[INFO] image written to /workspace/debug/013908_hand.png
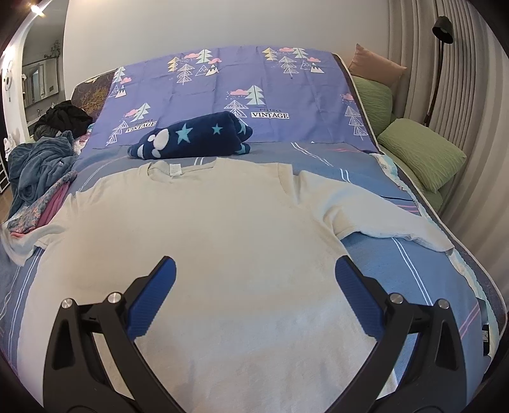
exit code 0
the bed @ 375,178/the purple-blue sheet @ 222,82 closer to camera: The bed.
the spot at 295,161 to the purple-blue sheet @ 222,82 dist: 0.70 m.
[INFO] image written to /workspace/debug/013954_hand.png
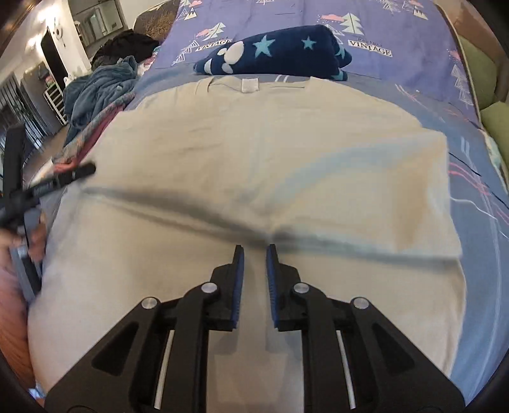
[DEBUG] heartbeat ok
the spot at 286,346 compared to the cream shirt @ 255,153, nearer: The spot at 286,346.
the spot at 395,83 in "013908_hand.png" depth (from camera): 0.93 m.
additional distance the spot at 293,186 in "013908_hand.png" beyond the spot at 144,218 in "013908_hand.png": 0.06 m.
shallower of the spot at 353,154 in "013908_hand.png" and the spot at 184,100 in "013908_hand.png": The spot at 353,154 in "013908_hand.png".
